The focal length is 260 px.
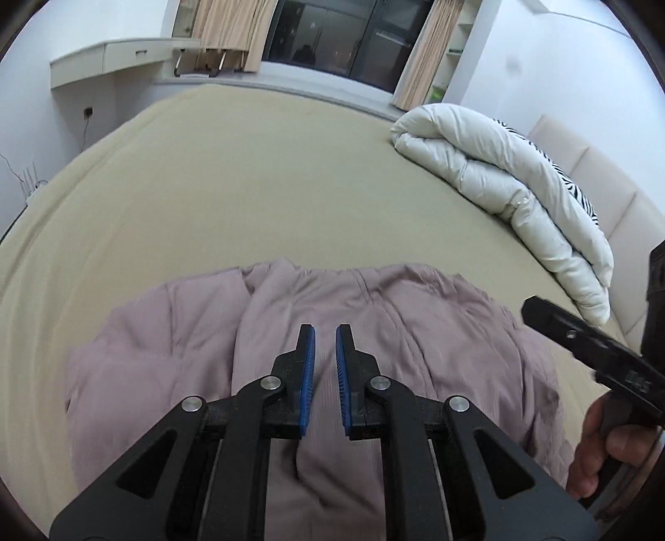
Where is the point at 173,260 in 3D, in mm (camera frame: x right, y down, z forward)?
(-185, -14, 275)

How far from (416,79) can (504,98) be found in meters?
0.947

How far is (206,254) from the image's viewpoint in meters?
0.297

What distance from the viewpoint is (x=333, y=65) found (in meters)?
1.982

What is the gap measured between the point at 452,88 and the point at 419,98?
14.77 inches

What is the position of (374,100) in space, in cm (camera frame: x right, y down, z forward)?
(50.9, -177.0, 219.9)

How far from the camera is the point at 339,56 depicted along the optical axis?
1.906 meters

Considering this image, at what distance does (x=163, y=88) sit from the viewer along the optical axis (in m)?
1.254

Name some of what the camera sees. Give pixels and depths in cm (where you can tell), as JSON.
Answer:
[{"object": "padded headboard", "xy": [615, 196]}, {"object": "white desk", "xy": [112, 58]}, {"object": "beige bed sheet", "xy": [270, 179], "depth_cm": 46.2}, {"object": "folded white duvet", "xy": [511, 187], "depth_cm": 59.2}, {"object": "large mauve-pink padded garment", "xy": [291, 333]}]

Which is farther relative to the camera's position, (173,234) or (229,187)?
(229,187)

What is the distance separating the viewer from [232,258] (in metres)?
0.308

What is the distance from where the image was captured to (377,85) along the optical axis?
84.28 inches

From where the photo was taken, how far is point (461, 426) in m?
0.055

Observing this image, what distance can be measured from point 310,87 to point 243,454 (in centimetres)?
234.0

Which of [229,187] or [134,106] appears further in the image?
[134,106]

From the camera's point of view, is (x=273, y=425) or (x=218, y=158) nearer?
(x=273, y=425)

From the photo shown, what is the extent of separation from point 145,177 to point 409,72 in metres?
2.728

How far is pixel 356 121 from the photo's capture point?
1.010 metres
